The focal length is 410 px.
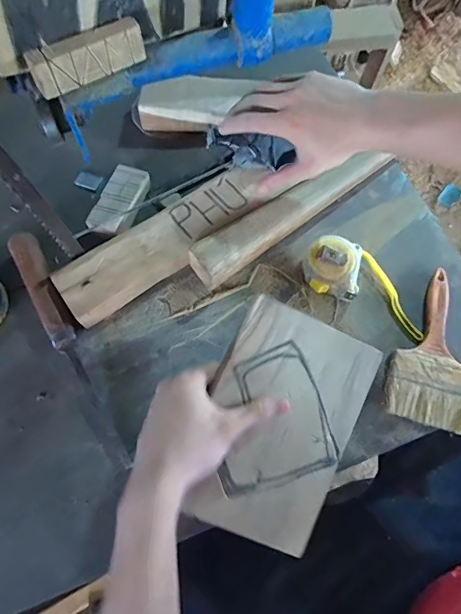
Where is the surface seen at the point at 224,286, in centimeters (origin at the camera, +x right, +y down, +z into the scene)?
(-0.8, -2.5, 49.5)

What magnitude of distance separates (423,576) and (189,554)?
0.761ft

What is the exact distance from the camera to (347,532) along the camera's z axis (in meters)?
0.42

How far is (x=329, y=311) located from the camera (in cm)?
48.9

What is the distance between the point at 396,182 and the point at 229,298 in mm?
288

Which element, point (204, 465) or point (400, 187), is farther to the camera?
point (400, 187)

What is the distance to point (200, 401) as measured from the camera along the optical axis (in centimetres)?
35.3

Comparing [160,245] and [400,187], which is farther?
[400,187]

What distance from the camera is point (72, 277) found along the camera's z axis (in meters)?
0.45

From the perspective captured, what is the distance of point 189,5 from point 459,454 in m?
0.53

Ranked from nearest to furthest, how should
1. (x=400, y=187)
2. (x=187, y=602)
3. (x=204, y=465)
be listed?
(x=204, y=465)
(x=187, y=602)
(x=400, y=187)

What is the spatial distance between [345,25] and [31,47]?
1.08m

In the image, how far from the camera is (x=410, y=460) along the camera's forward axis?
486mm

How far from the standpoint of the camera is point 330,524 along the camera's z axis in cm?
42.8

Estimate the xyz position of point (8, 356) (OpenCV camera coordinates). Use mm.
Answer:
(-245, 55, 453)

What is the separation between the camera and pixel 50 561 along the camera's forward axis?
0.38 m

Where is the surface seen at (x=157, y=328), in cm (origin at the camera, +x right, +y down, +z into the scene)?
(-8.4, 2.5, 47.4)

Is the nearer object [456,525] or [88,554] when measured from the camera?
[88,554]

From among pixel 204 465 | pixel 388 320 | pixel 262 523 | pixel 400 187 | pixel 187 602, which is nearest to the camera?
pixel 204 465

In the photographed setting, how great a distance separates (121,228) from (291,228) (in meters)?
0.21

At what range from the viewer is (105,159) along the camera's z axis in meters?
0.57

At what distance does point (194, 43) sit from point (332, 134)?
0.17m

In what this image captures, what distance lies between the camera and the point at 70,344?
1.481 feet
